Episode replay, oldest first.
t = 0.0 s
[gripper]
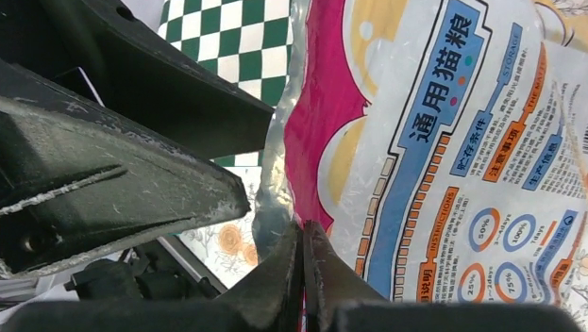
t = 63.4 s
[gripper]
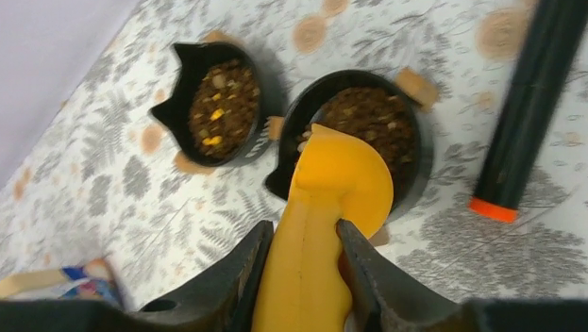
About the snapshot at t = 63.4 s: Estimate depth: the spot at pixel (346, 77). 33.5 cm
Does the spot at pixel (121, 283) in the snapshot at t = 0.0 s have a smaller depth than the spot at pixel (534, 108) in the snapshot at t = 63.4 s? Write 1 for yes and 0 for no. 0
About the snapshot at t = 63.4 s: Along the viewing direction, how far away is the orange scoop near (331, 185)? 18.3 cm
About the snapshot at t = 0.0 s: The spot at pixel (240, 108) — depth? 15.6 cm
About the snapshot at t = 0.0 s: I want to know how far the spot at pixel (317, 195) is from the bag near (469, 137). 7.1 cm
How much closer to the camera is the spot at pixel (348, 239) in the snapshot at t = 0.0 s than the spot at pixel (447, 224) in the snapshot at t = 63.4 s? 17.7 cm
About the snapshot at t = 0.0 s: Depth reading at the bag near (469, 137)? 16.4 cm
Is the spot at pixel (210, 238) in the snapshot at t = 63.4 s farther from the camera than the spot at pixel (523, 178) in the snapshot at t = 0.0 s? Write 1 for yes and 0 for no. 1
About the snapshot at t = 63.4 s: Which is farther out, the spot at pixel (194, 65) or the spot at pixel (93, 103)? the spot at pixel (93, 103)
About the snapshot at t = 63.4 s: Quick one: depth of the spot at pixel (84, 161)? 63.7 cm
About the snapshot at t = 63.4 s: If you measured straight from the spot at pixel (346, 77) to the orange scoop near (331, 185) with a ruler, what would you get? 17.3 cm
